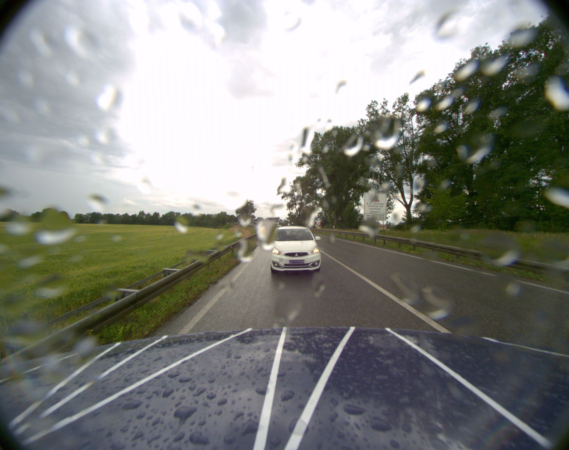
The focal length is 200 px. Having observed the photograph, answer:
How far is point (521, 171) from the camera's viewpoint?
78.3ft

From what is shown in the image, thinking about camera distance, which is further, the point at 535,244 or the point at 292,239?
the point at 535,244

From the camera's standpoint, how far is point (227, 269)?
7.37 meters

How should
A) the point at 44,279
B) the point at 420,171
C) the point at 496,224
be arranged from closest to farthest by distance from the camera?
1. the point at 44,279
2. the point at 496,224
3. the point at 420,171

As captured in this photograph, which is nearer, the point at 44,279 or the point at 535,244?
the point at 44,279

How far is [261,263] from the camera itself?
8857 mm

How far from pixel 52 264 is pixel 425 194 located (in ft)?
190

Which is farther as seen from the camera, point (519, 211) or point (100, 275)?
point (519, 211)

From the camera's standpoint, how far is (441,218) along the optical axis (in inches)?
769

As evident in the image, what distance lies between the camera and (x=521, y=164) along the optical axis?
24.8 metres

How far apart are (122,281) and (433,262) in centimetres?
1274

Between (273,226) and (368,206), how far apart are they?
29.1 meters

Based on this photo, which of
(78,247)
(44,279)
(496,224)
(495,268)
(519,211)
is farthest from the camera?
(496,224)

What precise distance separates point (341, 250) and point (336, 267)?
4.81 meters

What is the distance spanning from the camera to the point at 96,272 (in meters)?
10.4

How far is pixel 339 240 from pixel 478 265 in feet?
40.0

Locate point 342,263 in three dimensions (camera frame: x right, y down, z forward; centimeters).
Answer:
(236, 152, 829)

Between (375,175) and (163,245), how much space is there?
47.9 metres

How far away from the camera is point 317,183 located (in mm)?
57069

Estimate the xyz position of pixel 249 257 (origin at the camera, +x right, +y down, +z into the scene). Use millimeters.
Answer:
(-1884, 1579, 10484)

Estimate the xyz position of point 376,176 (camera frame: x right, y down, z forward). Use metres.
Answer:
(22.51, -12.50, 49.33)

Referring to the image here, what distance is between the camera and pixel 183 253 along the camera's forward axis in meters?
17.0

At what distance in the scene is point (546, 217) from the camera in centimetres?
2362
